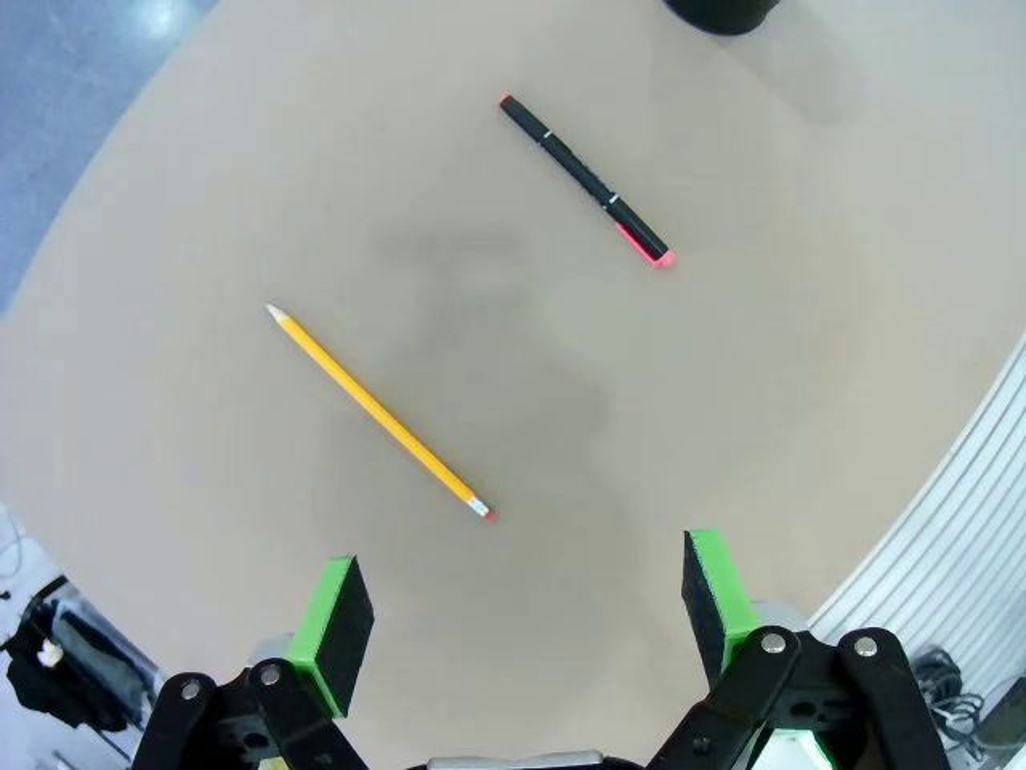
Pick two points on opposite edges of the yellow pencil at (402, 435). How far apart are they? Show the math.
Physical size ≈ 19.0 cm
Edges: (267, 305), (490, 519)
Size in pixels = √((490 - 267)² + (519 - 305)²) = 309 px
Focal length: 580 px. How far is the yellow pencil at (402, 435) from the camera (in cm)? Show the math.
Distance from the camera = focal length × physical size / size in pixels = 580 × 19.0 / 309 = 35.7 cm
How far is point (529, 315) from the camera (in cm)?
33.8
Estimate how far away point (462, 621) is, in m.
0.362
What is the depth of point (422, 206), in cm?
32.7
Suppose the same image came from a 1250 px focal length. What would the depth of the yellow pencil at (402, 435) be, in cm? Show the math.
Distance from the camera = focal length × physical size / size in pixels = 1250 × 19.0 / 309 = 76.9 cm
